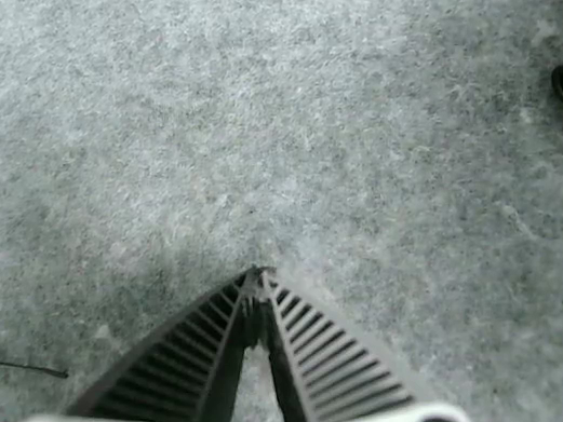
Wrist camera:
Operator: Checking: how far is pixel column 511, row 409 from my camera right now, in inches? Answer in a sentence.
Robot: Pixel column 511, row 409 has a depth from the camera of 5.7 in.
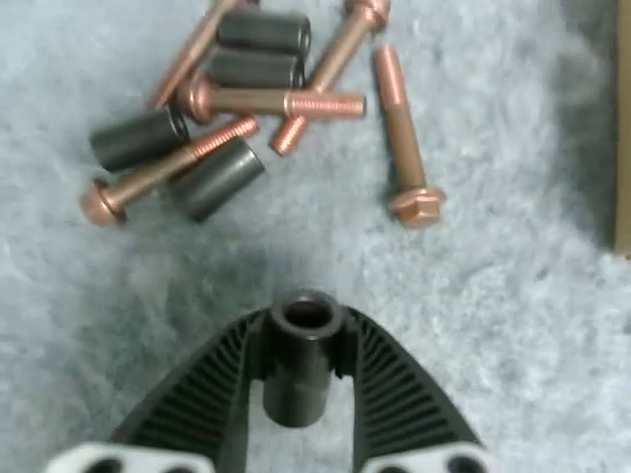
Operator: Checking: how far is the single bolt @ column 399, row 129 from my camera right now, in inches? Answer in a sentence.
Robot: The single bolt @ column 399, row 129 has a depth from the camera of 6.5 in.
